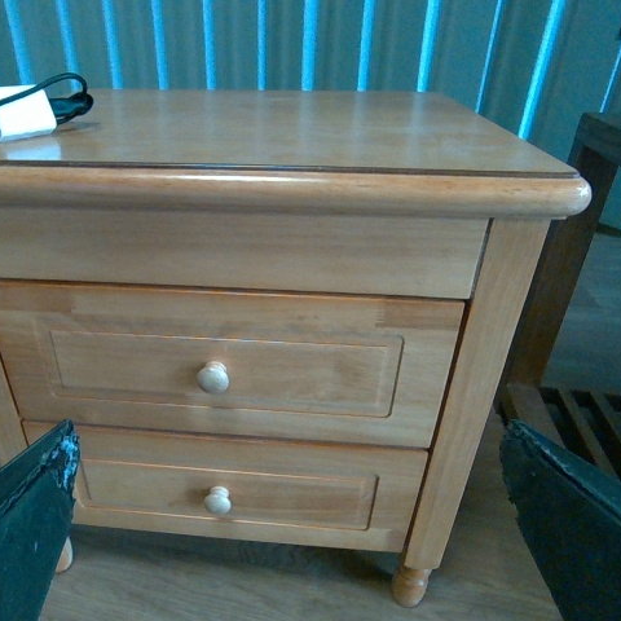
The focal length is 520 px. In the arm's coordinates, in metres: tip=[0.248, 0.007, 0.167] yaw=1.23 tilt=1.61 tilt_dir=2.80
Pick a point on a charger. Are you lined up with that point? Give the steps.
Charger: at (18, 113)
Spot straight below the gripper: below the picture
Gap right in the picture ≈ -0.175 m
Gap up in the picture ≈ 0.336 m
Picture right, in the arm's axes = (cos(yaw), sin(yaw)) = (cos(1.23), sin(1.23)) = (0.334, 0.942)
Picture up, in the arm's axes = (-sin(yaw), cos(yaw)) = (-0.942, 0.334)
Move = gap right × picture right + gap up × picture up = -0.175 × (0.334, 0.942) + 0.336 × (-0.942, 0.334) = (-0.375, -0.053) m
Goal = tip + move = (0.248, 0.007) + (-0.375, -0.053) = (-0.127, -0.046) m
Distance to move = √((-0.375)² + (-0.053)²) = 0.379 m
Lined up (within 0.02 m)? 0.379 ≥ 0.02, so no
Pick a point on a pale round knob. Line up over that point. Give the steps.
Pale round knob: at (212, 378)
Spot straight below the gripper: below the picture
Gap right in the picture ≈ -0.034 m
Gap up in the picture ≈ 0.256 m
Picture right, in the arm's axes = (cos(yaw), sin(yaw)) = (cos(1.23), sin(1.23)) = (0.334, 0.942)
Picture up, in the arm's axes = (-sin(yaw), cos(yaw)) = (-0.942, 0.334)
Move = gap right × picture right + gap up × picture up = -0.034 × (0.334, 0.942) + 0.256 × (-0.942, 0.334) = (-0.253, 0.053) m
Goal = tip + move = (0.248, 0.007) + (-0.253, 0.053) = (-0.005, 0.060) m
Distance to move = √((-0.253)² + 0.053²) = 0.258 m
Lined up before the move (within 0.02 m)? 0.258 ≥ 0.02, so no
